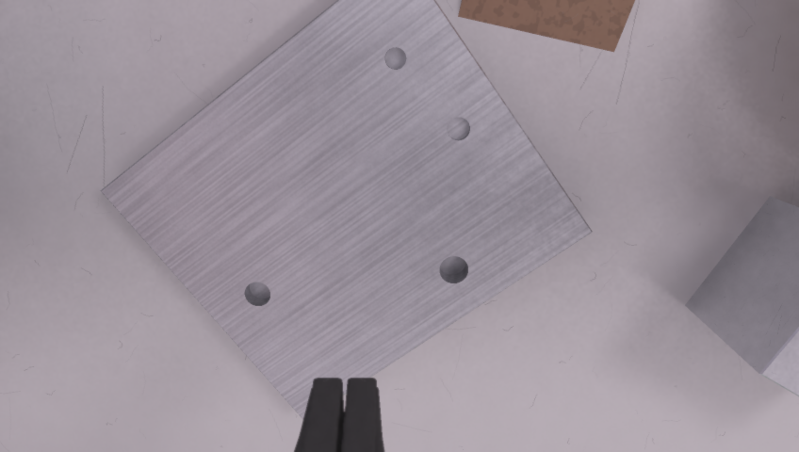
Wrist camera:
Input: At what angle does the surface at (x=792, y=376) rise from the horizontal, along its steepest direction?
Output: 0 deg
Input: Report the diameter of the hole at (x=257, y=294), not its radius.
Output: 0.010 meters
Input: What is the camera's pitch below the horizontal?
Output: 74 deg
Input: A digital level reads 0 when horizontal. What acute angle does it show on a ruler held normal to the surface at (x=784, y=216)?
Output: 0 deg
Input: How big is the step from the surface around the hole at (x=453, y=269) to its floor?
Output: 0.009 meters
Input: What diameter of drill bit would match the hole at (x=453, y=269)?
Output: 0.011 meters
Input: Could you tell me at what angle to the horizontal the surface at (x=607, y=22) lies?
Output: 18 deg
